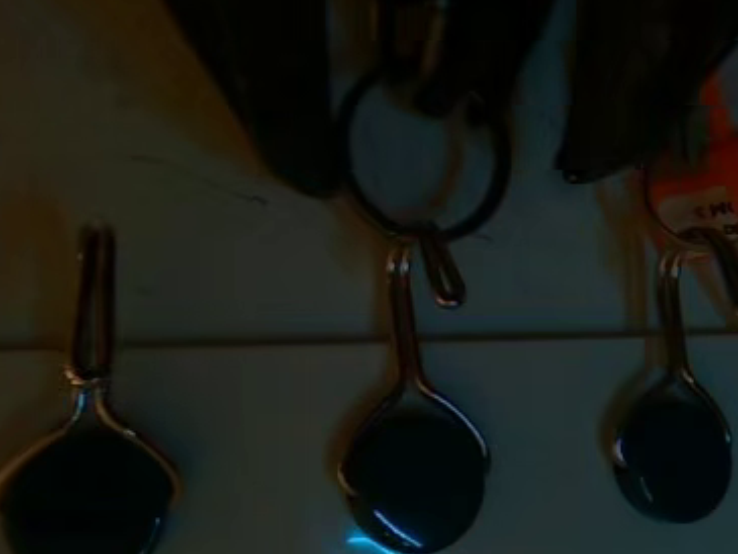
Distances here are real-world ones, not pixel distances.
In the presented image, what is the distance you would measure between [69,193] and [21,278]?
0.044ft

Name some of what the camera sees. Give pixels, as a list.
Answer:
- metal ring (423,166)

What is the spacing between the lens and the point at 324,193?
93mm

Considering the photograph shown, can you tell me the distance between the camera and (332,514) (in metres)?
0.111

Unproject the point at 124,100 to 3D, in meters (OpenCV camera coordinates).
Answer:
(-0.030, -0.022, 0.102)

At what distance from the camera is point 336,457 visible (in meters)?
0.107

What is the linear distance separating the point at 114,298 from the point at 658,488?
0.084m

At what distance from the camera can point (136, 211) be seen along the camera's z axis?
0.102 m

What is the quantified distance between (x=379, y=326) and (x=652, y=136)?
0.142 feet

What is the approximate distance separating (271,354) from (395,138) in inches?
1.28

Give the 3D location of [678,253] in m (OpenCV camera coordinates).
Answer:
(0.046, -0.004, 0.122)

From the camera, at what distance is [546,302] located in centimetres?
11.0

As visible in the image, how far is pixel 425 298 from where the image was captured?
11.1 centimetres

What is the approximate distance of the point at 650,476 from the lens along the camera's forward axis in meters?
0.124

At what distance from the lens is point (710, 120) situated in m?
0.121
